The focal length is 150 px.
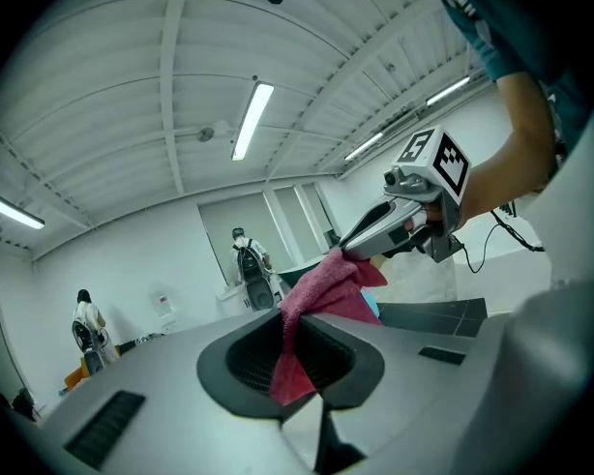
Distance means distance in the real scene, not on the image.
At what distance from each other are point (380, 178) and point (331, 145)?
7.578 ft

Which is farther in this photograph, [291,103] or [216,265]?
[216,265]

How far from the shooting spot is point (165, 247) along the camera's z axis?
2.138m

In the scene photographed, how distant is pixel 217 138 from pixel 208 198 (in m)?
1.411

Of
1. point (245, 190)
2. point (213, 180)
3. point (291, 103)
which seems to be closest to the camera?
point (291, 103)

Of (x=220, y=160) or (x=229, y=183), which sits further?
(x=229, y=183)

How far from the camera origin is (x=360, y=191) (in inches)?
209.19

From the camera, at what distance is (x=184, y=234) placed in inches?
93.90

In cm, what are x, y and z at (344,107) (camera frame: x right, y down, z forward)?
(93.4, -245.8, 217.0)

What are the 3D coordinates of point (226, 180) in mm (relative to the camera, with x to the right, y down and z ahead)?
(-1517, -1247, 2861)

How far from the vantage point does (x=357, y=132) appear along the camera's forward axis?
10.164 feet

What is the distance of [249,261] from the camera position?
6.679 ft

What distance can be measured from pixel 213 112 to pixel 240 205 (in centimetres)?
217.6

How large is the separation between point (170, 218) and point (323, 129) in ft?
11.890

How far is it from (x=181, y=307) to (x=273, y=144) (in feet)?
11.619

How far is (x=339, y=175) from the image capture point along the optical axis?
5.364 meters

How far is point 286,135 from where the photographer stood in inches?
97.60

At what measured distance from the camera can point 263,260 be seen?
217.8 cm

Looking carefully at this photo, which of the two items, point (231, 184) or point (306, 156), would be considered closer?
point (231, 184)

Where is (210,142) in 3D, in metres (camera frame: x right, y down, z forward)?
(-1.308, -1.453, 1.785)

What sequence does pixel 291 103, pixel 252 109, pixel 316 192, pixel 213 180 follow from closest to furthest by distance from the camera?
pixel 252 109, pixel 291 103, pixel 213 180, pixel 316 192

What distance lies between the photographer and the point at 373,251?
0.167 meters

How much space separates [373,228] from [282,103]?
8.128 ft
